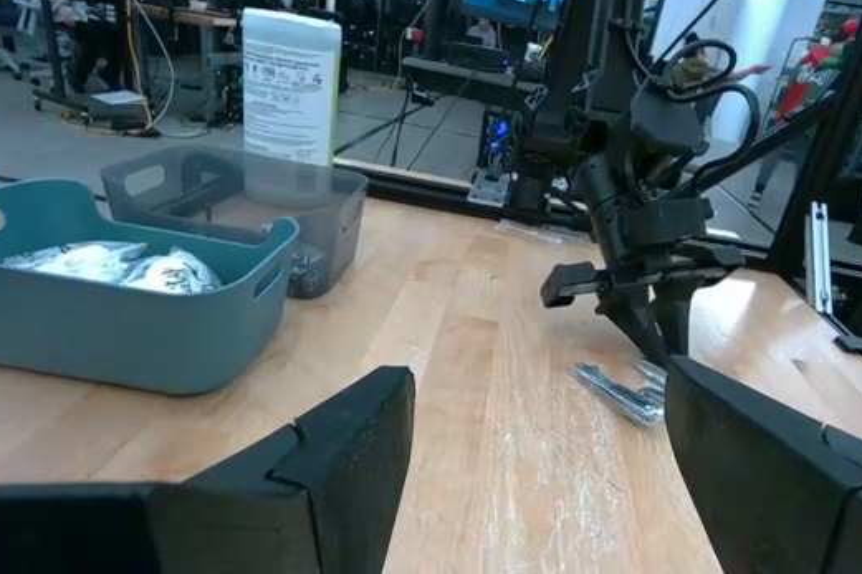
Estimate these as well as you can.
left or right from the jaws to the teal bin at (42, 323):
left
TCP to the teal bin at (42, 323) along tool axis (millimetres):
171
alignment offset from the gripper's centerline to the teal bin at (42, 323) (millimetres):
259 to the left, 67 down
